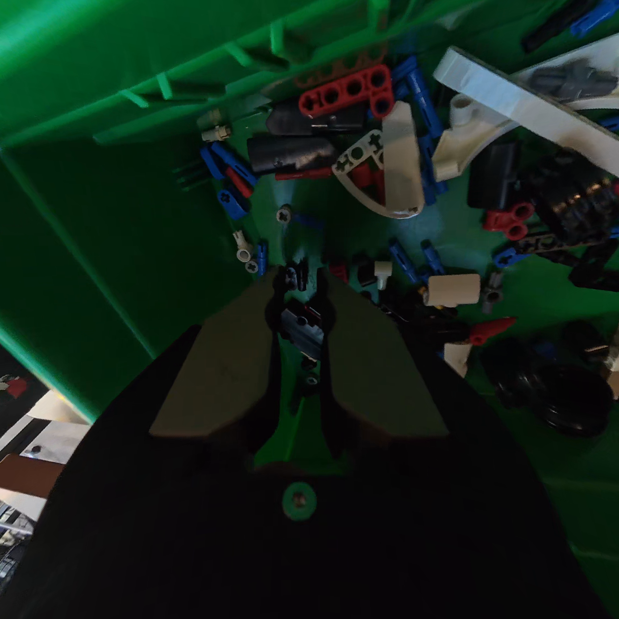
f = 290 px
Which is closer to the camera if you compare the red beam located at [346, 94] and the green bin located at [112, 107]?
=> Going with the green bin.
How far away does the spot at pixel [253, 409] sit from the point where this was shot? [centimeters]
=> The depth is 7.0 cm.
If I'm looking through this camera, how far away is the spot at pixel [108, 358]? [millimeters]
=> Roughly 90 mm from the viewpoint.
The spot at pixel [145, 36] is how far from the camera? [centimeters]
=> About 3.7 cm.
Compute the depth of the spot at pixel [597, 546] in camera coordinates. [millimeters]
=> The spot at pixel [597, 546] sits about 130 mm away.
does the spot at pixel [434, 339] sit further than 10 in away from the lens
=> Nope
